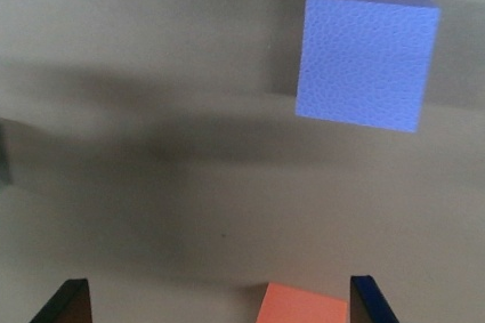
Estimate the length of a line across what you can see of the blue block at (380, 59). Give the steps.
True size ~ 5.7 cm
Endpoints: (303, 51), (428, 65)
Apparent size = sqrt((428 - 303)**2 + (65 - 51)**2) = 126 px
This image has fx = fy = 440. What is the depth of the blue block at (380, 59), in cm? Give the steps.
Depth = focal length * true size / apparent size = 440 * 5.7 / 126 = 19.9 cm
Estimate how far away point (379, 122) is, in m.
0.217
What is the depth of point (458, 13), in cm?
24.5
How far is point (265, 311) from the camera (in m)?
0.326
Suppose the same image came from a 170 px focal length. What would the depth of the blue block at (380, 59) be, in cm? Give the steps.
Depth = focal length * true size / apparent size = 170 * 5.7 / 126 = 7.7 cm
